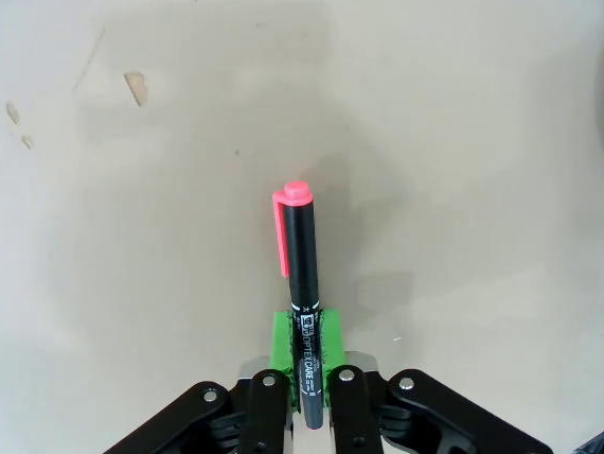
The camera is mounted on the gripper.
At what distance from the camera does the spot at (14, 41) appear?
That's 0.107 metres.
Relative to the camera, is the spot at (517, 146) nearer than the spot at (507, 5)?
no
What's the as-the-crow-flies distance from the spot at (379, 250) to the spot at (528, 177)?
Looks like 0.073 metres.
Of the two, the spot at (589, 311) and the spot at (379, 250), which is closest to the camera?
Should be the spot at (379, 250).
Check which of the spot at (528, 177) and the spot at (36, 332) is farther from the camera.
The spot at (36, 332) is further.
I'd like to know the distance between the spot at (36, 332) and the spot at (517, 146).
Roughly 0.249 metres in a straight line.
